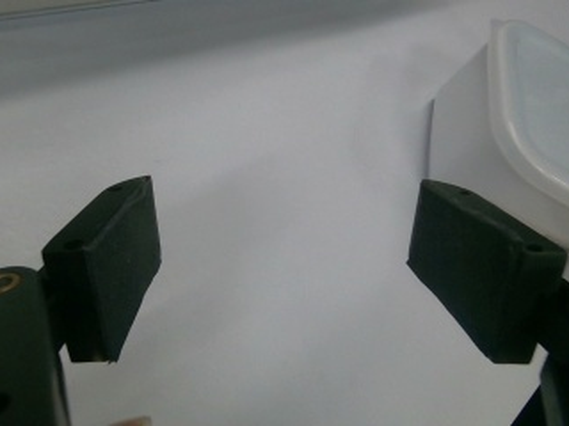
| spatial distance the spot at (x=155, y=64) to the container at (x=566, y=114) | 22.7 cm. |
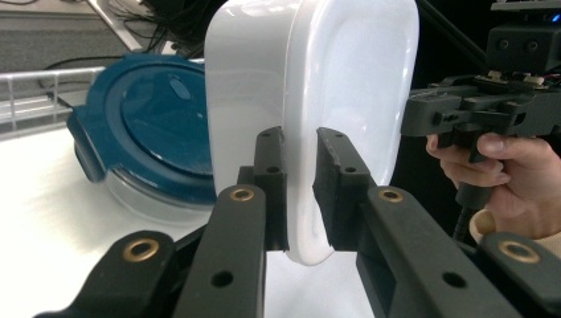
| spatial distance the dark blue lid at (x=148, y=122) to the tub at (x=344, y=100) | 13.1 cm. |
